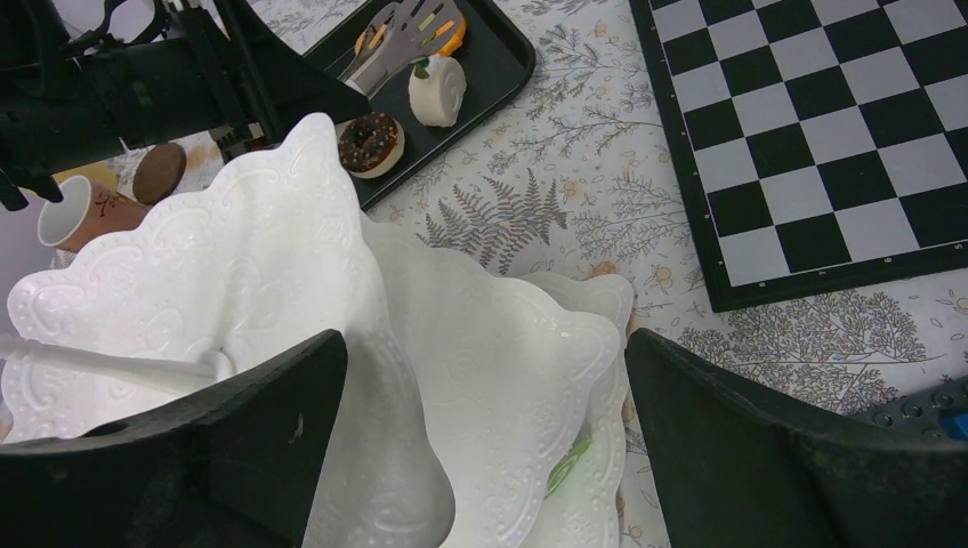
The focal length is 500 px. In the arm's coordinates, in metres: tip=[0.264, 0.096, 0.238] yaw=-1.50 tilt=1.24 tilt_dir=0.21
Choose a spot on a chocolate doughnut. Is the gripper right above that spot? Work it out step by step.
Chocolate doughnut: pixel (371, 139)
Spot straight below the gripper: (563, 378)
Offset right in the image ~ -0.205 m
Offset up in the image ~ 0.256 m
Image right, in the arm's axes = (cos(yaw), sin(yaw)) = (cos(-1.50), sin(-1.50)) = (0.071, -0.997)
Image up, in the arm's axes = (-sin(yaw), cos(yaw)) = (0.997, 0.071)
Move = offset right * image right + offset up * image up = -0.205 * (0.071, -0.997) + 0.256 * (0.997, 0.071) = (0.241, 0.223) m
Goal = tip + move = (0.264, 0.096) + (0.241, 0.223) = (0.505, 0.319) m
Distance to move = sqrt(0.241**2 + 0.223**2) = 0.328 m
Lined up (within 0.02 m)? 0.328 >= 0.02, so no
